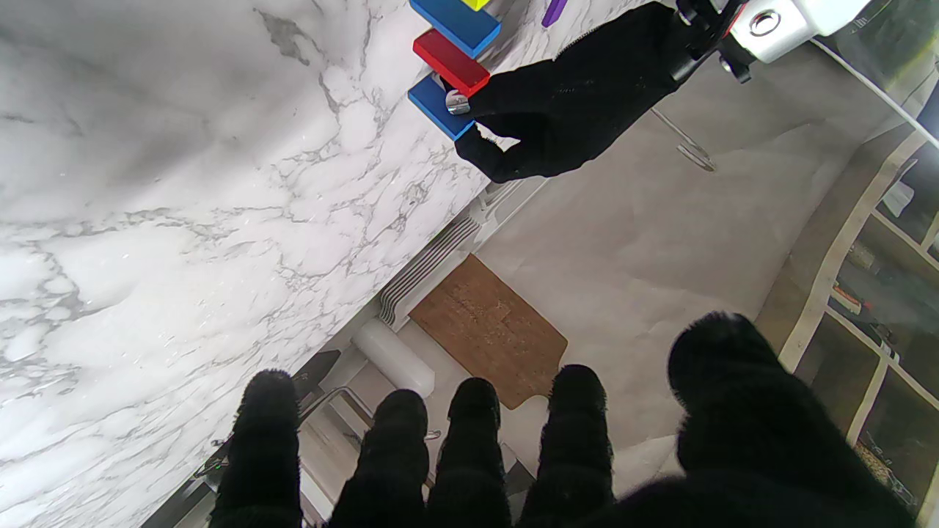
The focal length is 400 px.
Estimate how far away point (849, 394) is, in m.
0.697
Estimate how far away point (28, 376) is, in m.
0.174
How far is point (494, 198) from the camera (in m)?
0.754
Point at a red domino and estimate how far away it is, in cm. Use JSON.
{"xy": [458, 68], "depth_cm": 23.3}
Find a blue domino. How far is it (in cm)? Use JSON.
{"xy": [428, 96], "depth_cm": 26.0}
